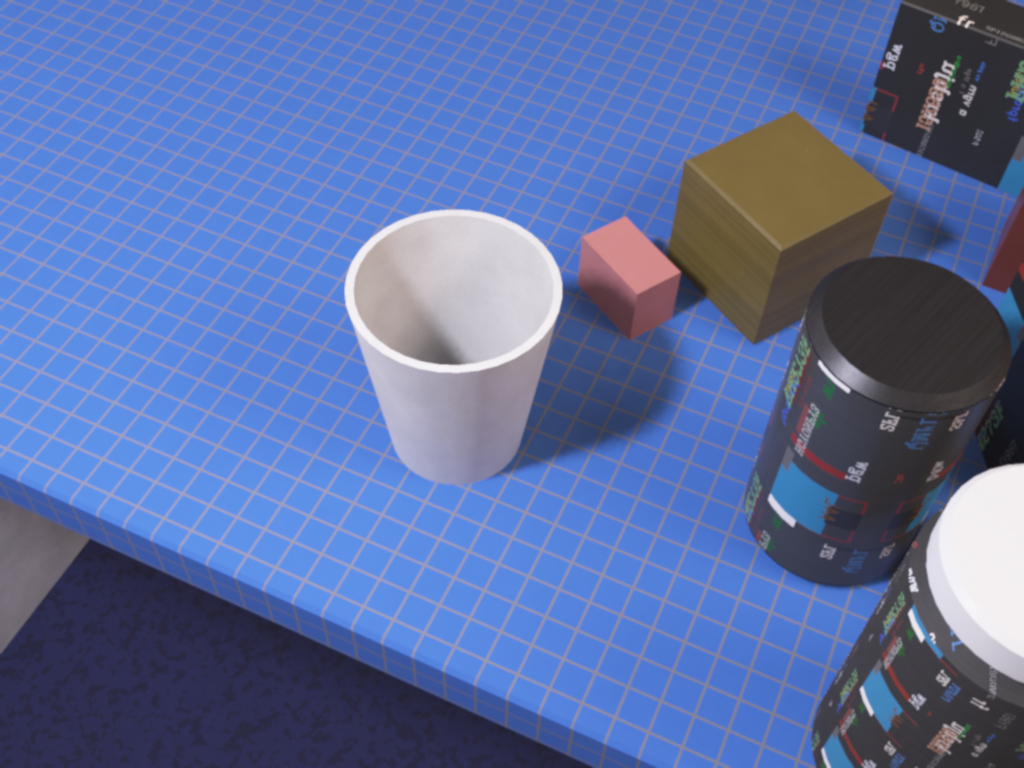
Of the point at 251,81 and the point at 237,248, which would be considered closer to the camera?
the point at 237,248

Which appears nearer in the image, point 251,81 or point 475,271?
point 475,271

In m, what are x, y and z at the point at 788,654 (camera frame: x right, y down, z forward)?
(0.103, 0.101, 0.450)

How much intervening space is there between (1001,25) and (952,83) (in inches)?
1.35

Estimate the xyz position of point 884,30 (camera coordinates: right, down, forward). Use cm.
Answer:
(21.1, -20.0, 68.1)

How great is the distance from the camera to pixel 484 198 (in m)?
0.591

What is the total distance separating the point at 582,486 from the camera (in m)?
0.492

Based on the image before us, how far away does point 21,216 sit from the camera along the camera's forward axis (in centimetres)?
57.6

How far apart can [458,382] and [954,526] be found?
0.568 ft

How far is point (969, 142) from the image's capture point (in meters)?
0.595

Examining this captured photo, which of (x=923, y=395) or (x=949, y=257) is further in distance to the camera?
(x=949, y=257)

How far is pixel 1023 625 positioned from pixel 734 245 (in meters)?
0.250

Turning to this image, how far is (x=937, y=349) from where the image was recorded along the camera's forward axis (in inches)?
15.05

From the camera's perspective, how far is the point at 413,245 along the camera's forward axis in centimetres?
46.2

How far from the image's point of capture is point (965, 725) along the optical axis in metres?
0.326

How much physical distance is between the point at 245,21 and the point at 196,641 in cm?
83.0

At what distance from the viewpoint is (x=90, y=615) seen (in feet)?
4.370
